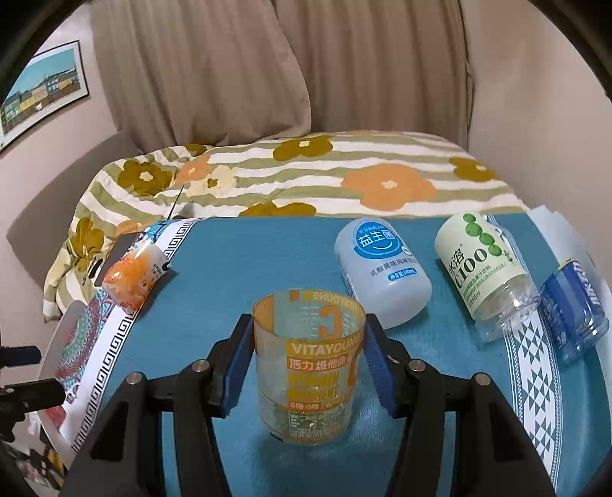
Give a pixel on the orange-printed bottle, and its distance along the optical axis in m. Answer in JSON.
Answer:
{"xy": [132, 283], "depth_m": 0.211}

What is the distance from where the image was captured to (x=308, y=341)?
0.10m

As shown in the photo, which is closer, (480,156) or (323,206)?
(323,206)

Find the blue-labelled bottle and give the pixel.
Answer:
[573,313]

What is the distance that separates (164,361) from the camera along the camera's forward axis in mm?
185

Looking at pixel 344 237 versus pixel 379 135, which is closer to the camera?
pixel 344 237

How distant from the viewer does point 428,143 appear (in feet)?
3.02

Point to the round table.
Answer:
(65, 329)

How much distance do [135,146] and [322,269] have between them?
1.83m

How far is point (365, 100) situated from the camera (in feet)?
3.50

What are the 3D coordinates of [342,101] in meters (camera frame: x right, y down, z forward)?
(0.193, -0.883, 1.079)

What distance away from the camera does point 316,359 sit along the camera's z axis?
0.289ft

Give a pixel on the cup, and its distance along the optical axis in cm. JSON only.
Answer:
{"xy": [310, 363], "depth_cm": 8.8}

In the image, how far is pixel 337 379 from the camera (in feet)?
0.31

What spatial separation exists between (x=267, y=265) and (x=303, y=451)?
196mm

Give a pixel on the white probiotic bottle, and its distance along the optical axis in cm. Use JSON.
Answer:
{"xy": [382, 273], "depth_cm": 15.0}

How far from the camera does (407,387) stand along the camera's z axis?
0.07 meters

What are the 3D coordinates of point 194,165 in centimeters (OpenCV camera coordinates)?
(-59.9, -50.0, 107.0)

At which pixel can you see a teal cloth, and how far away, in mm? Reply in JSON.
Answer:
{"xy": [237, 268], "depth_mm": 265}

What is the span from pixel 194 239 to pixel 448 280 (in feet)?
1.07

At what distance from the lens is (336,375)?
0.09 m

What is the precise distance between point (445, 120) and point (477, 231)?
143.7cm

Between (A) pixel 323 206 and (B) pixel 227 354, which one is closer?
(B) pixel 227 354
